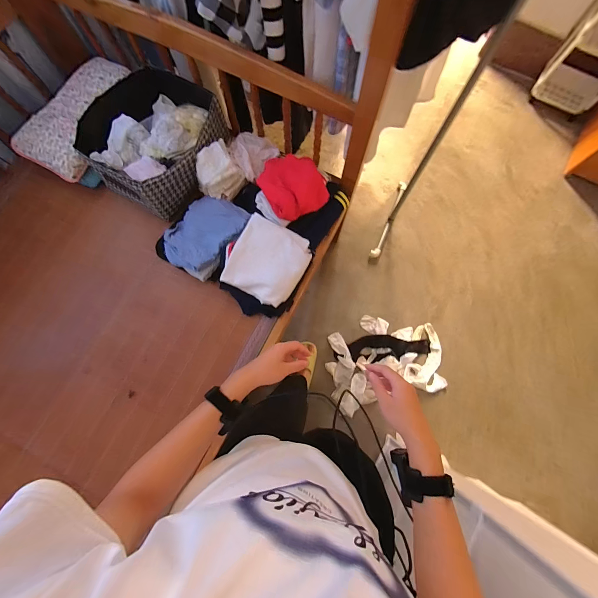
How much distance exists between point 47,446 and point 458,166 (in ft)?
6.594

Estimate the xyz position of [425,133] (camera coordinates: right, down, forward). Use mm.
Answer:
(708, -925, 1589)

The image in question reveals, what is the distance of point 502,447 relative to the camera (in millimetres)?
1180

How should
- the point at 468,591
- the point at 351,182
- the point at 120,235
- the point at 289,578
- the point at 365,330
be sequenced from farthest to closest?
the point at 365,330
the point at 120,235
the point at 351,182
the point at 468,591
the point at 289,578

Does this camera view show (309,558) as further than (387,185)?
No

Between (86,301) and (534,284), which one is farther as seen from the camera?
(534,284)

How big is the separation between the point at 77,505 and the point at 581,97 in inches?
96.77

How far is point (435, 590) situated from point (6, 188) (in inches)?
62.00

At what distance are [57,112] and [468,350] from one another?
182.6cm

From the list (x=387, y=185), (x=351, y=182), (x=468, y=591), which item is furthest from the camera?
(x=387, y=185)

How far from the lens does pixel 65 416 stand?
86.8 cm

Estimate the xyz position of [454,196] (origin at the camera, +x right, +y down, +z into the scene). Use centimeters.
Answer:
(81.0, -53.2, 147.8)

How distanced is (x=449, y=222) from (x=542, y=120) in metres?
0.869

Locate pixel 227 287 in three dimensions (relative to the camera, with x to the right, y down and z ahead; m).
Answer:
(-0.232, -0.038, 0.919)

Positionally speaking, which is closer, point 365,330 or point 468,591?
point 468,591

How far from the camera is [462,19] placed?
1.943 ft

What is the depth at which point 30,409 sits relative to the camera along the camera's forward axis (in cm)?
87.2

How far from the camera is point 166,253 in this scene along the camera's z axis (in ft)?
2.940

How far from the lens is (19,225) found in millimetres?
1016

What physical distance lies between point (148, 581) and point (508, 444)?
1.467 meters

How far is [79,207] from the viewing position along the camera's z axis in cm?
104.3

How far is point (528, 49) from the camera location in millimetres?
1534

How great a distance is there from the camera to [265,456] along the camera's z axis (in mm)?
398
